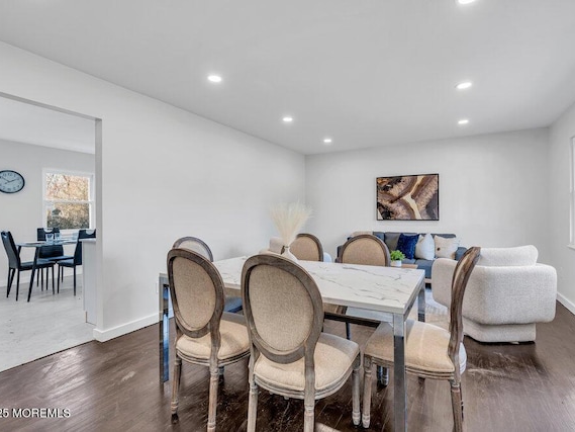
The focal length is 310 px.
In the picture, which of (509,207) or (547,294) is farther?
(509,207)

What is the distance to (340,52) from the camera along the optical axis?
98.5 inches

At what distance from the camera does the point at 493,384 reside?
216 centimetres

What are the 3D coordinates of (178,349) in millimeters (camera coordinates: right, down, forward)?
(-648, 793, 1863)

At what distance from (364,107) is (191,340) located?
323 cm

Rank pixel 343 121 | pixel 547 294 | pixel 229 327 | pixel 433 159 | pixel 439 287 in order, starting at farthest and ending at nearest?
pixel 433 159 > pixel 343 121 > pixel 439 287 > pixel 547 294 > pixel 229 327

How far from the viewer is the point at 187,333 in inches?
70.5

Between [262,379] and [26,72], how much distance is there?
2.98 m

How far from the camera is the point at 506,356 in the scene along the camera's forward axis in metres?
2.60

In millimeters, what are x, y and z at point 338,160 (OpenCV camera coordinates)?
(1063, -1165, 6490)

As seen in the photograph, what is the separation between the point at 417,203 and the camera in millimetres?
5668

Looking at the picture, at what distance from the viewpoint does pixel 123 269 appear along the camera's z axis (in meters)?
3.24

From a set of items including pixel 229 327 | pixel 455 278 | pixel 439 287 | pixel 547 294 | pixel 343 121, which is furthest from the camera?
pixel 343 121

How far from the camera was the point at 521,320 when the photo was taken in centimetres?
278

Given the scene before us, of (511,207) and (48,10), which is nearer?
(48,10)

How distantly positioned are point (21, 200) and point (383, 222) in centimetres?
665

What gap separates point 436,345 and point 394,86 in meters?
2.55

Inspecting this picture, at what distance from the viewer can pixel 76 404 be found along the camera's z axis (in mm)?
2023

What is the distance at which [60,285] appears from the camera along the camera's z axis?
5.38 m

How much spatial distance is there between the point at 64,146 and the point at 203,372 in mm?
5670

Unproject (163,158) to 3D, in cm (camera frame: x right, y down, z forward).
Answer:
(-145, -67, 365)

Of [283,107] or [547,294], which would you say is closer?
[547,294]

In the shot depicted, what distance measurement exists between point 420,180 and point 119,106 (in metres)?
4.83
